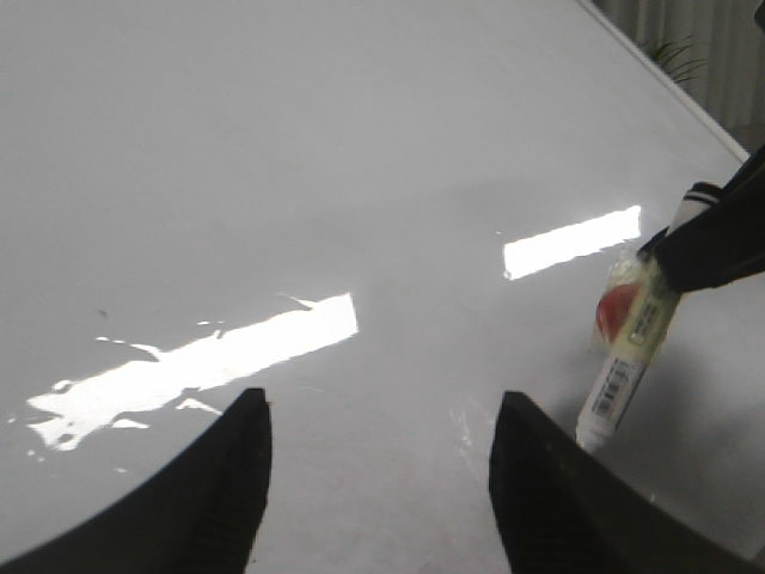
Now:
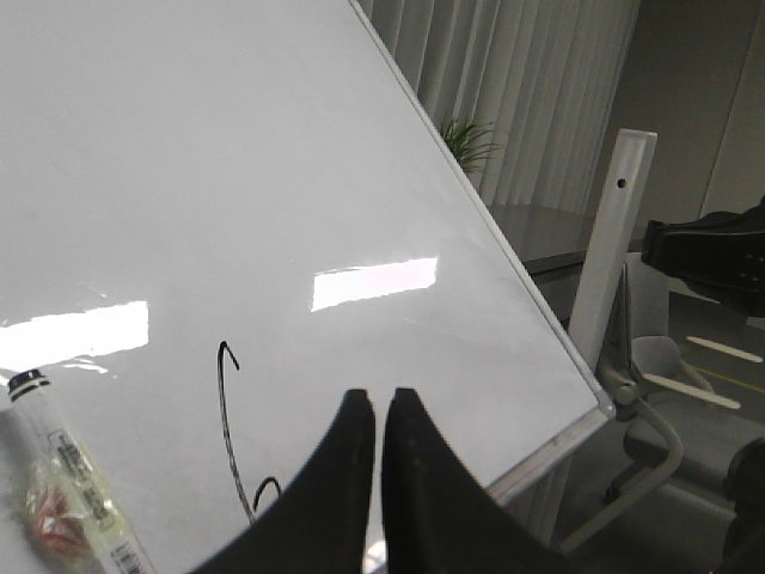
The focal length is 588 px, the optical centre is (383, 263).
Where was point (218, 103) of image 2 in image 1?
[387, 69]
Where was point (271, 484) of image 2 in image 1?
hidden
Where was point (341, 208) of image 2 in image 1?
[539, 159]
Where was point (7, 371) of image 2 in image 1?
[224, 385]
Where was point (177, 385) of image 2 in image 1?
[394, 383]
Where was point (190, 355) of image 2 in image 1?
[402, 348]
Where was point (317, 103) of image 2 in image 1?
[492, 47]
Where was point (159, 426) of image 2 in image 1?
[382, 431]
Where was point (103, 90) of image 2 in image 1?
[274, 80]
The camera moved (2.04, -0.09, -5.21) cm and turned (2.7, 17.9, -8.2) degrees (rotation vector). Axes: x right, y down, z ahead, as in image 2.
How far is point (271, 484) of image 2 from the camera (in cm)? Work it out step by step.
Match in image 1: hidden, so can't triangulate
Depth by eye: about 32.4 cm
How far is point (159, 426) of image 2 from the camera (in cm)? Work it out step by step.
Match in image 1: (382, 431)
Lens distortion: small
Without the rotation = (382, 431) rotated by (-2.7, -17.9, 8.2) degrees = (162, 457)
Shift in y = 457 - 426 = 31 px
Pixels from centre = 457 - 263 = 194 px
Depth = (focal length * move down - pixels from centre * move ahead) / shift = (588 * (-0.09) - 194 * (-5.21)) / 31 = (-52.92 - (-1010.74)) / 31 = 957.82 / 31 = 30.9 cm
